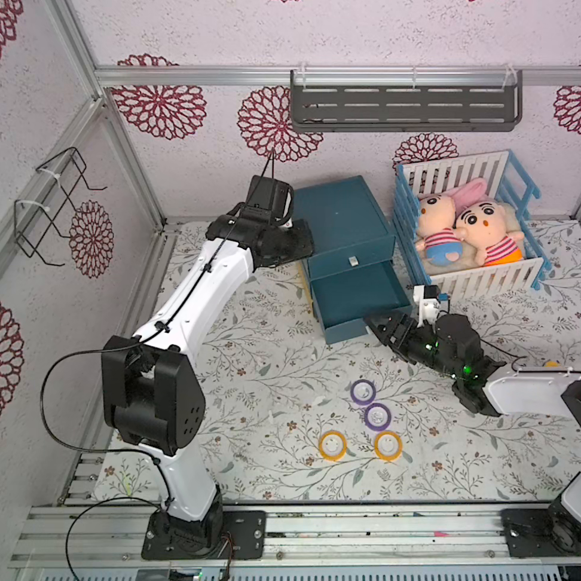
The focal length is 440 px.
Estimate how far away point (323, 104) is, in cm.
102.8
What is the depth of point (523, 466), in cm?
83.2
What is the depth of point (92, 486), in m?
0.817
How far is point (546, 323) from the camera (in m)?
1.031
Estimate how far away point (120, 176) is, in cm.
111.1
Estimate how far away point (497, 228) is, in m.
1.023
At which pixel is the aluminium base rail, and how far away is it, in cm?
(447, 534), 76.8 cm
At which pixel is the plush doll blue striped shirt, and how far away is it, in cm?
(445, 248), 103.8 cm
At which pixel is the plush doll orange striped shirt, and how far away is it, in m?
(483, 225), 1.020 m
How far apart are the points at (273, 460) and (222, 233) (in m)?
0.477
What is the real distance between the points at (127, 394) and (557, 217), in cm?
118.7
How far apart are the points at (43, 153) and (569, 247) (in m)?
1.219
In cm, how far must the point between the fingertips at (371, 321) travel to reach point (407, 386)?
17.2
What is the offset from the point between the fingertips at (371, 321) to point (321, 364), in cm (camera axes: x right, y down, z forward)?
-10.3, 10.7, 8.9
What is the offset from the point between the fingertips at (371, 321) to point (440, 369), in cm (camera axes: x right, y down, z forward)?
11.2, 6.6, -11.6
